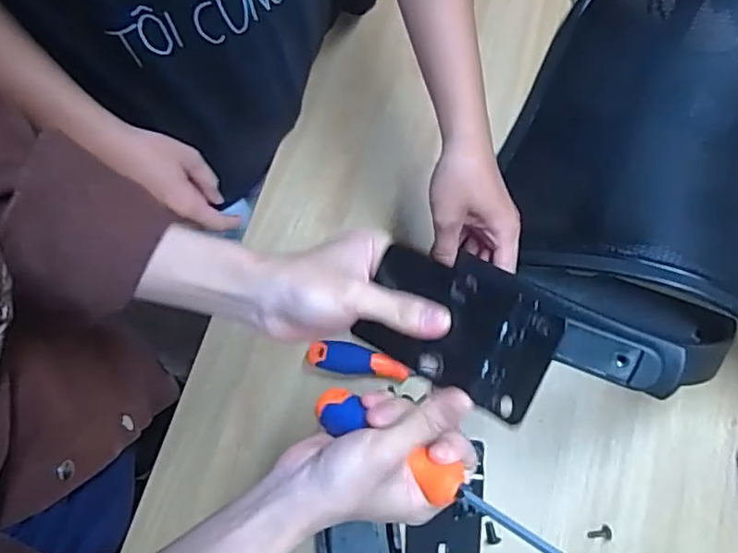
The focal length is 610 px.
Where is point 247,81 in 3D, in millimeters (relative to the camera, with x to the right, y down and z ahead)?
(-114, -183, 576)

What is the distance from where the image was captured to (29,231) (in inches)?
14.66

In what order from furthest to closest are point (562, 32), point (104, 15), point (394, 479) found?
point (562, 32) > point (104, 15) > point (394, 479)

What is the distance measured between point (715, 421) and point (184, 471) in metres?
0.55

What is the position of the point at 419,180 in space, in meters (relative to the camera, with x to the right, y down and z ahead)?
(0.060, -0.113, 0.717)

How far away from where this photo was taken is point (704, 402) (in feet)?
2.12

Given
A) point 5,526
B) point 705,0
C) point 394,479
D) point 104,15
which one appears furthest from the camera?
point 705,0

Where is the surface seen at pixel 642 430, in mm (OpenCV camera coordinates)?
(286, 162, 633)

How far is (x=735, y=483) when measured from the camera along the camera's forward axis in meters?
0.62

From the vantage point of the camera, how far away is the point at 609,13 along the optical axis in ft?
2.42

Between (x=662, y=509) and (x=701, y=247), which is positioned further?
(x=701, y=247)

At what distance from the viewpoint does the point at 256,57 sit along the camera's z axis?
1.821 ft

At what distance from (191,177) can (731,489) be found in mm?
627

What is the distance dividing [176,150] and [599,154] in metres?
0.47

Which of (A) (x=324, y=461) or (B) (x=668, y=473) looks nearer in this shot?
(A) (x=324, y=461)

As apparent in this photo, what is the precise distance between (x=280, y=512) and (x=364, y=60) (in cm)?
56.6

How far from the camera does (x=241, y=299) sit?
38.6 centimetres

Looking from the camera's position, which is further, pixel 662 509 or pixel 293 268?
pixel 662 509

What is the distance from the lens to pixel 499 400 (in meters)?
0.36

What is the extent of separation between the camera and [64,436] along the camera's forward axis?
44.7 centimetres

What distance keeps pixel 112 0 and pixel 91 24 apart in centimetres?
3.1

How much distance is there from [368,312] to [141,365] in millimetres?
365

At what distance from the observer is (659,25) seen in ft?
2.33
